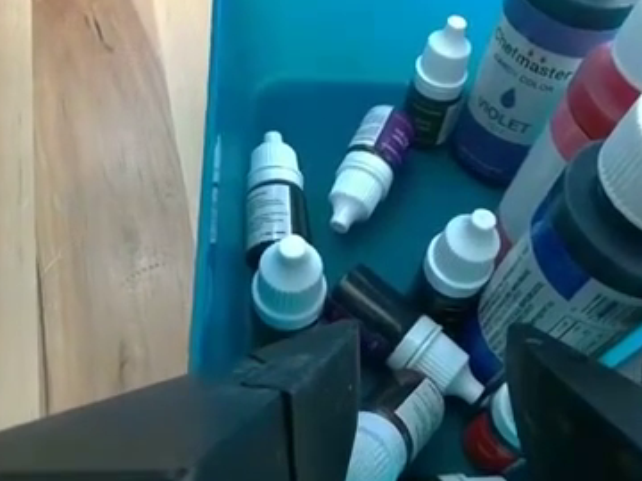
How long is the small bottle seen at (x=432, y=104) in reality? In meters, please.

Somewhere around 0.045 m.

